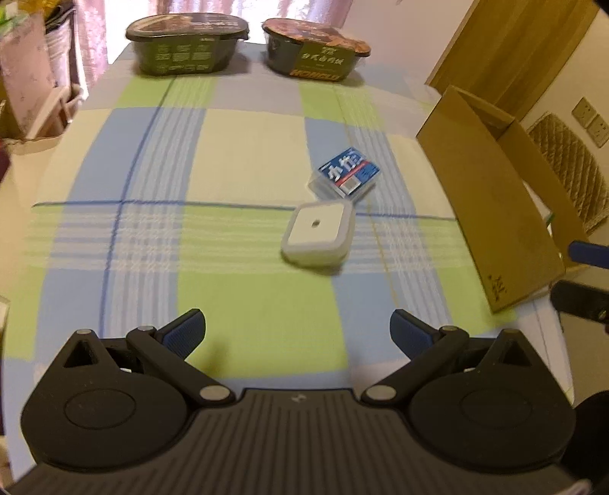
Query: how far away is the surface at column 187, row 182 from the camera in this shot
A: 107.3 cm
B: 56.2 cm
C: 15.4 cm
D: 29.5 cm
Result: D
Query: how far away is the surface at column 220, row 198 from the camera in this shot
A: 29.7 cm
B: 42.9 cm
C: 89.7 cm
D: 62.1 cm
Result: A
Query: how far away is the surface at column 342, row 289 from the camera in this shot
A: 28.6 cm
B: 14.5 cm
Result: A
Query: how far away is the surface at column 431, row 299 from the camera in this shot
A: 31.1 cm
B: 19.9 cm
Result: A
